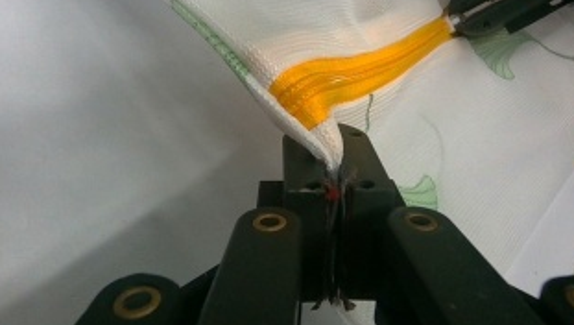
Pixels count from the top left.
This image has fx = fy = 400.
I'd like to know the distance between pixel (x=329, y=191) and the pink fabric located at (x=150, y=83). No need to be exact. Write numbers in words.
not in view

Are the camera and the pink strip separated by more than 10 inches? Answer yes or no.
not in this picture

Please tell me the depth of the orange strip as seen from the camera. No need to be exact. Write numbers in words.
six inches

